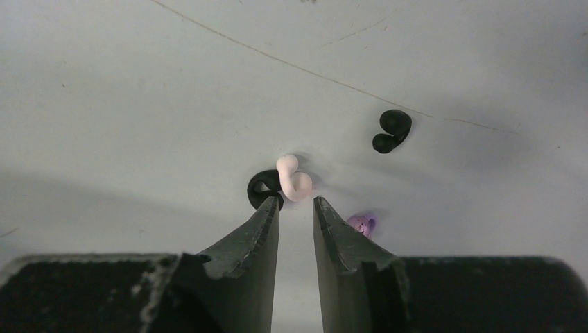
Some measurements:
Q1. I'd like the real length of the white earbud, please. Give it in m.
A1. 0.027 m

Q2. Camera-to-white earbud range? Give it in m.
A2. 0.172 m

